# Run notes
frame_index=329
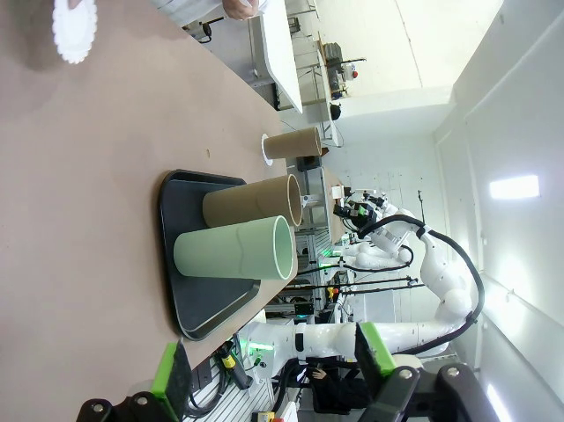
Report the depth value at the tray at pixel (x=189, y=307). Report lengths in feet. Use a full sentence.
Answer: The z-distance from the camera to the tray at pixel (x=189, y=307) is 1.5 feet.
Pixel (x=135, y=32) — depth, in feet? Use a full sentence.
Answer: Pixel (x=135, y=32) is at a depth of 1.2 feet.
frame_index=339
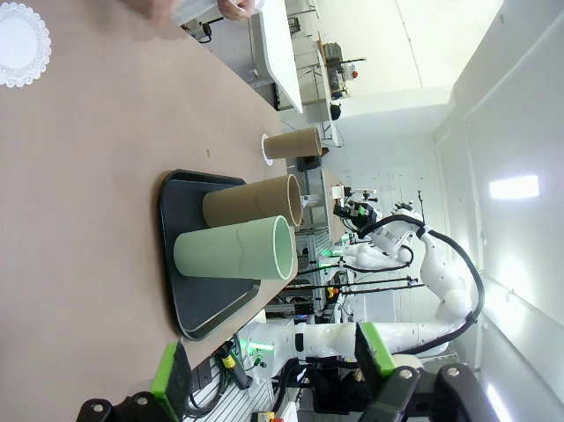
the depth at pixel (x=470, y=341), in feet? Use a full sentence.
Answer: The estimated depth of pixel (x=470, y=341) from the camera is 11.6 feet.
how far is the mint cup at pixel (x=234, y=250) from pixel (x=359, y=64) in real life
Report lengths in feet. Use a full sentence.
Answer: The distance separating pixel (x=359, y=64) and the mint cup at pixel (x=234, y=250) is roughly 15.5 feet.
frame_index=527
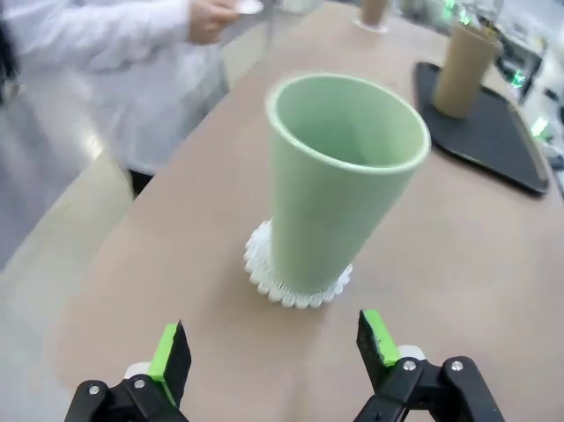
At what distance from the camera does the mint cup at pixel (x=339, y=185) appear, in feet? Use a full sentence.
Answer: The mint cup at pixel (x=339, y=185) is at a depth of 0.4 feet.
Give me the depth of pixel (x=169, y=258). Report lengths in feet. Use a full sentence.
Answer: The camera depth at pixel (x=169, y=258) is 0.8 feet.
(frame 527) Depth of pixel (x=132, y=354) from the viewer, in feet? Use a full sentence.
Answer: Pixel (x=132, y=354) sits 0.7 feet from the camera.
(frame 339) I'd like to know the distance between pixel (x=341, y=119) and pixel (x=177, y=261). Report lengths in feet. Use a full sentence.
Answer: distance from pixel (x=341, y=119) to pixel (x=177, y=261) is roughly 14.4 feet
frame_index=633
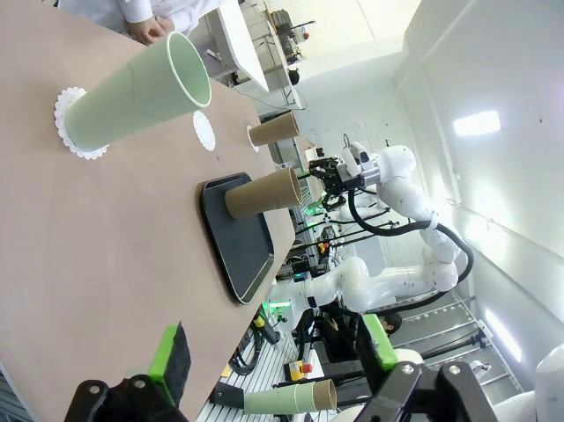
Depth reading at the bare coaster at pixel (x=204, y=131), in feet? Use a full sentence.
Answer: Relative to the camera, the bare coaster at pixel (x=204, y=131) sits at a depth of 2.4 feet.
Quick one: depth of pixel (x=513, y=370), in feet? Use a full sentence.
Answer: The depth of pixel (x=513, y=370) is 9.4 feet.
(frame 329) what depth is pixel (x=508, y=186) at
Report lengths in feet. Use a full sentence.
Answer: The distance between the lens and pixel (x=508, y=186) is 8.6 feet.
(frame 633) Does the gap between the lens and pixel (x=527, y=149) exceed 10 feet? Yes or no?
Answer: no
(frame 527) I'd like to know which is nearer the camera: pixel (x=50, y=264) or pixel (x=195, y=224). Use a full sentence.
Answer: Pixel (x=50, y=264) and pixel (x=195, y=224) differ in depth, and the closer of them is pixel (x=195, y=224).
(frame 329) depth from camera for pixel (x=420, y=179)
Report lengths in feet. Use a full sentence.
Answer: The estimated depth of pixel (x=420, y=179) from the camera is 15.2 feet.
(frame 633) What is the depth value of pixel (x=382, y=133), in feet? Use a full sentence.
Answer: The camera is separated from pixel (x=382, y=133) by 16.0 feet.
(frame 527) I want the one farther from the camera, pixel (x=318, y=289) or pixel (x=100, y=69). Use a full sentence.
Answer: Checking pixel (x=318, y=289) against pixel (x=100, y=69), the farther from the camera turns out to be pixel (x=100, y=69).
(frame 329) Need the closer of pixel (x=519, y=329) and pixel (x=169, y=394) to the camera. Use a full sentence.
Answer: Of pixel (x=519, y=329) and pixel (x=169, y=394), the lower depth value goes to pixel (x=169, y=394).
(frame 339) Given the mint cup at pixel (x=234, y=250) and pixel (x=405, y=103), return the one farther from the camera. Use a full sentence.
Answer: Depth comparison of the mint cup at pixel (x=234, y=250) and pixel (x=405, y=103): the farther is pixel (x=405, y=103).
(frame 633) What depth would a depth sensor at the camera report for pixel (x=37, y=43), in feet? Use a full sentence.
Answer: The distance from the camera to pixel (x=37, y=43) is 0.8 feet.
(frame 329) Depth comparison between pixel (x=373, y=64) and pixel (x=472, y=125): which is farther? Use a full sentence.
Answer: Comparing how far pixel (x=373, y=64) and pixel (x=472, y=125) are from the camera, the farther is pixel (x=373, y=64).
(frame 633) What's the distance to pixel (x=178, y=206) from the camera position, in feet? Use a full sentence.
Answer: Judging by eye, pixel (x=178, y=206) is 1.7 feet from the camera.
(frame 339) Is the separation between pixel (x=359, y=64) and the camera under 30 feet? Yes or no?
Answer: yes
